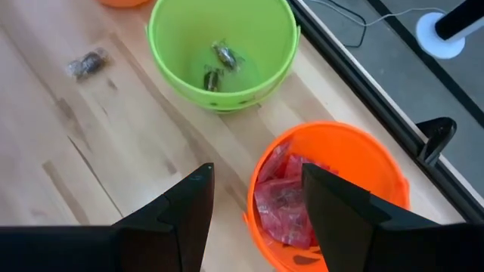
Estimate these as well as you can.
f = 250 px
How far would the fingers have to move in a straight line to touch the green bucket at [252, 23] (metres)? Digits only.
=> 0.255
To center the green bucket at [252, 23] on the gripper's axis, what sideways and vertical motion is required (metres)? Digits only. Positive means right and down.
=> 0.004, -0.079
